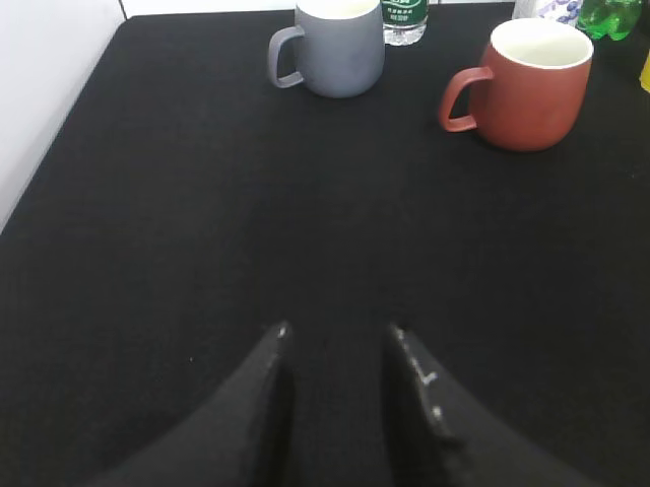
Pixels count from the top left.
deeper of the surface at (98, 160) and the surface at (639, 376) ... surface at (98, 160)
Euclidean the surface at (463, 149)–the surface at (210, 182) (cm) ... 21.9
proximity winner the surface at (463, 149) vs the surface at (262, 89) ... surface at (463, 149)
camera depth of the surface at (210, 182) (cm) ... 41.7
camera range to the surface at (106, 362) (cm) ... 31.0
